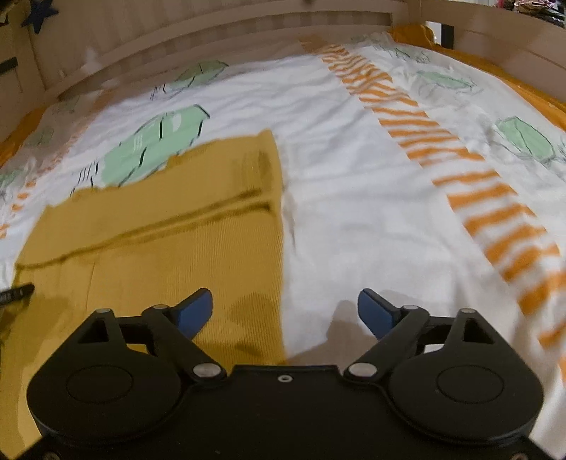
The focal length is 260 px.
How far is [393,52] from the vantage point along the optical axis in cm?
55.2

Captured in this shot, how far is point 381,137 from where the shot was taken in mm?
285

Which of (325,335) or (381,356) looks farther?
(325,335)

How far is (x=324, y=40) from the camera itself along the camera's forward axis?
773 mm

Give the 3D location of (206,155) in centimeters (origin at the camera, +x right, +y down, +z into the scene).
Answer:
(-9.7, -9.3, 30.0)

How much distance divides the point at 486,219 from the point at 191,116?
46.6 cm

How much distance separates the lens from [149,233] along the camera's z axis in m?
0.22

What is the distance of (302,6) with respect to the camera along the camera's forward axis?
78.7 centimetres

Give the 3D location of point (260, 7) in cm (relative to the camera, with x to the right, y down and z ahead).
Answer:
(-10.6, -91.0, 77.6)

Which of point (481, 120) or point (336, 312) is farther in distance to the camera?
point (481, 120)

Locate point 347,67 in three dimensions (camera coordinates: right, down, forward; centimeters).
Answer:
(14.2, -38.0, 51.4)

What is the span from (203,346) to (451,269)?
17.0 centimetres

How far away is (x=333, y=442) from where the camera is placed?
0.118 feet

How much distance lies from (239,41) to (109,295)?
1.08 metres

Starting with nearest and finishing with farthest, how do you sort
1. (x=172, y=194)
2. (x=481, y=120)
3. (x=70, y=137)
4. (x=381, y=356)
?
(x=381, y=356) < (x=172, y=194) < (x=481, y=120) < (x=70, y=137)

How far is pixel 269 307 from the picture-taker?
0.16m

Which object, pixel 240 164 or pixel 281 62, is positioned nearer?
pixel 240 164

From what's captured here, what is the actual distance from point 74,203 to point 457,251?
484mm

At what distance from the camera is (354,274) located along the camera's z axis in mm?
171

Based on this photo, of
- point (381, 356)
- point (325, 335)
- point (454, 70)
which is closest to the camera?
point (381, 356)

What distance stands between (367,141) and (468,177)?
0.12 meters

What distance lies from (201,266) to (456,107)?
1.446 feet

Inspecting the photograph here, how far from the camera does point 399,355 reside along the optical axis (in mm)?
61
